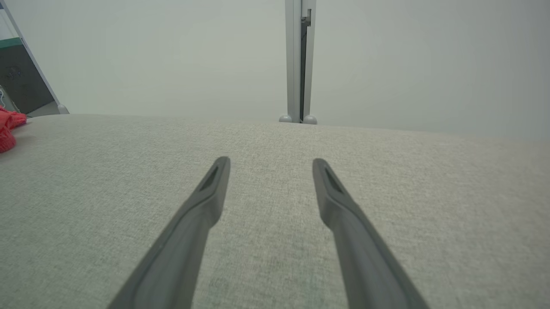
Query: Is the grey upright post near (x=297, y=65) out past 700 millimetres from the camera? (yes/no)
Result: no
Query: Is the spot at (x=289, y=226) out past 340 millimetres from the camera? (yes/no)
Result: no
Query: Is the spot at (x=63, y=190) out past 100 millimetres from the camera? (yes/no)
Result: yes
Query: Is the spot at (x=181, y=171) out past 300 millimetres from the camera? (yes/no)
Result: no
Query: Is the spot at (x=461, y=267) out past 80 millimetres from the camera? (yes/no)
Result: yes
